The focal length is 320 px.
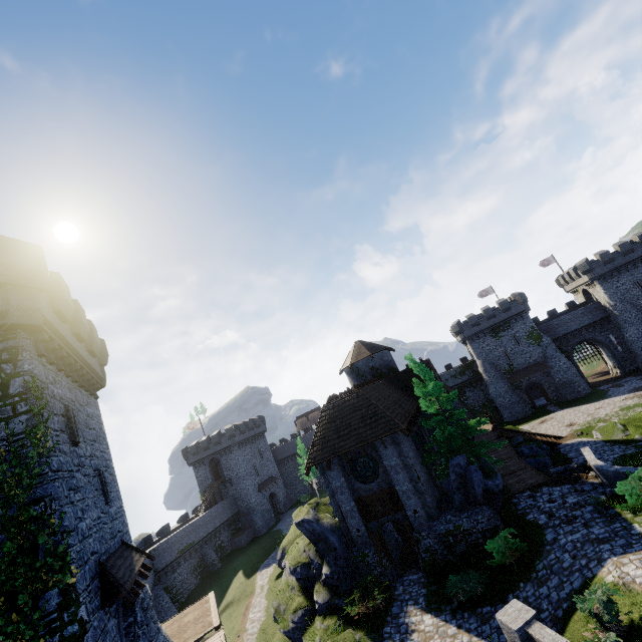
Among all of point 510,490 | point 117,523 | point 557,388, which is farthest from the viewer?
point 557,388

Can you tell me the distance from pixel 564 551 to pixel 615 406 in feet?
105

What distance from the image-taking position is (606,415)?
34.4 meters

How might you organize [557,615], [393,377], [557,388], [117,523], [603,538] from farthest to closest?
[557,388] > [393,377] > [117,523] > [603,538] > [557,615]

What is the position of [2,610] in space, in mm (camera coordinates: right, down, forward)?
(-8147, 7403, 8211)

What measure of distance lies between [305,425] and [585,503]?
2115 inches

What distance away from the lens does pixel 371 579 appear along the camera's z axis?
1766cm

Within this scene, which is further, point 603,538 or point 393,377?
point 393,377

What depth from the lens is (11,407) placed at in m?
10.0

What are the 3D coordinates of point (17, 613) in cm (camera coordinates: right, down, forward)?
(-795, 766, 841)

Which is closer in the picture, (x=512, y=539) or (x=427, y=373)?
(x=512, y=539)

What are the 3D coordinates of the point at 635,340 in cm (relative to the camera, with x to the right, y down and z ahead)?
(4415, 275, 4506)

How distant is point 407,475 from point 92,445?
16.7 meters

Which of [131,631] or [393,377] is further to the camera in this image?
[393,377]

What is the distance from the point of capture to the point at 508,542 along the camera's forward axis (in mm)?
15023

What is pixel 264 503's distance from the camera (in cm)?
5381

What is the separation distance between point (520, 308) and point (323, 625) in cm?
4903

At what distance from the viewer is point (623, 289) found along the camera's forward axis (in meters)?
46.4

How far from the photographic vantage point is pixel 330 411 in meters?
22.5

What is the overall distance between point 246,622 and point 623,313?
194 feet

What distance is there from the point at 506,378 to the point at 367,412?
129ft

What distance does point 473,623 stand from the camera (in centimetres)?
1372

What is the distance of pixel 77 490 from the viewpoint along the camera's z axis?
11.4m
